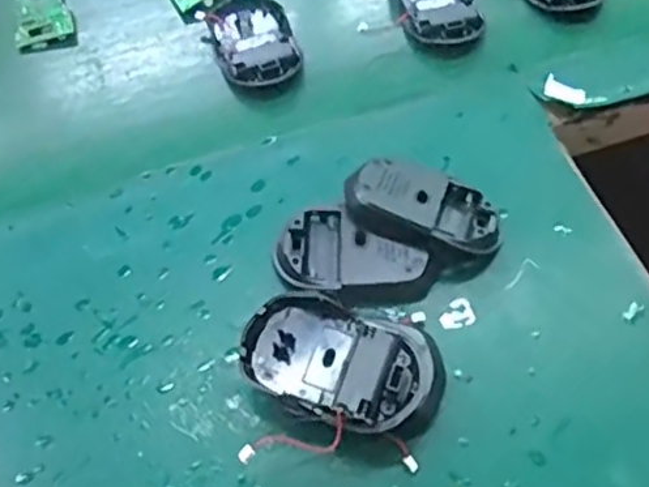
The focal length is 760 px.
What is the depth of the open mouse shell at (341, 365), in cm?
40.5
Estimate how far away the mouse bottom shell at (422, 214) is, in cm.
46.0
